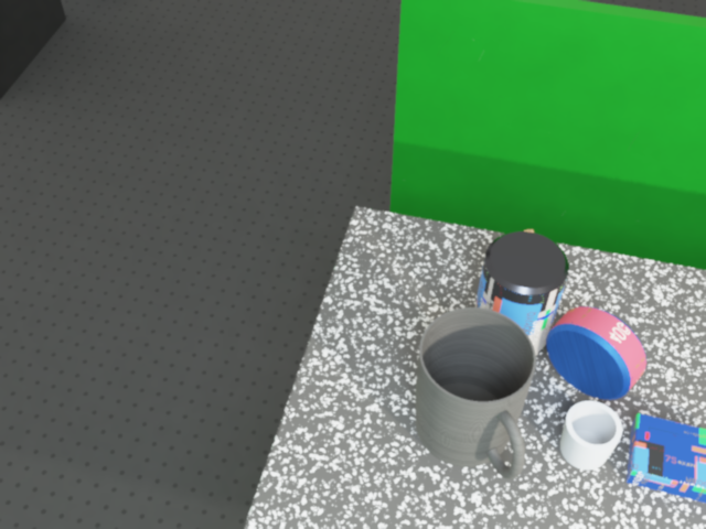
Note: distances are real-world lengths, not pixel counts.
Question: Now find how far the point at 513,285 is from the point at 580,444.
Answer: approximately 14 cm

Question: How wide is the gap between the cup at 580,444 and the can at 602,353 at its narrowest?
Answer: approximately 2 cm

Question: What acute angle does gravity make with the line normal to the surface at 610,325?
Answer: approximately 4 deg

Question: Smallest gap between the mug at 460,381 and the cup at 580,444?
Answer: approximately 4 cm

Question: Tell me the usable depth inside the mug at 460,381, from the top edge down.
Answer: approximately 11 cm

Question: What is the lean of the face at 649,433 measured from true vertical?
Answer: approximately 90 deg

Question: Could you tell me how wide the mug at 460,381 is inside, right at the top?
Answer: approximately 9 cm

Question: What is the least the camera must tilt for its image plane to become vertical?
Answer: approximately 50 deg

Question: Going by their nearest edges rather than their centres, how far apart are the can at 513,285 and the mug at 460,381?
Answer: approximately 3 cm

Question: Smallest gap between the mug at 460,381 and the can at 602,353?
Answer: approximately 5 cm

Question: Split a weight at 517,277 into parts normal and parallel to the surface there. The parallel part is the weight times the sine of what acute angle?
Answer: approximately 0 deg

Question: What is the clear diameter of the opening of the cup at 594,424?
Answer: approximately 4 cm

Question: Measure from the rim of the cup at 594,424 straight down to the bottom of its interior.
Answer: approximately 4 cm

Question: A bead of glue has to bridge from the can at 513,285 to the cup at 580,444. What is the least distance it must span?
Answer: approximately 8 cm

